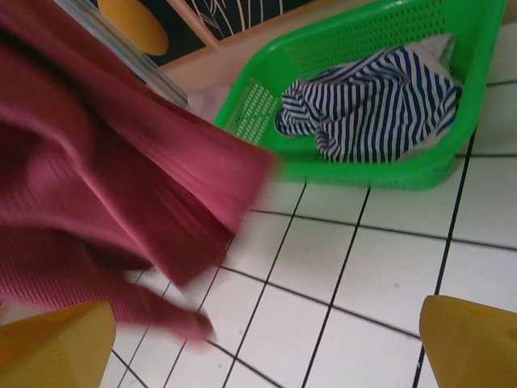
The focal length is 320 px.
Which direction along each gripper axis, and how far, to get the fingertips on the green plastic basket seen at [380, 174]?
Right: 11.0 cm, down: 4.0 cm, forward: 20.5 cm.
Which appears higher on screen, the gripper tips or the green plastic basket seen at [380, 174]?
The green plastic basket seen at [380, 174].
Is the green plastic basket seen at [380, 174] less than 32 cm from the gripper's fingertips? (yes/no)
Yes.
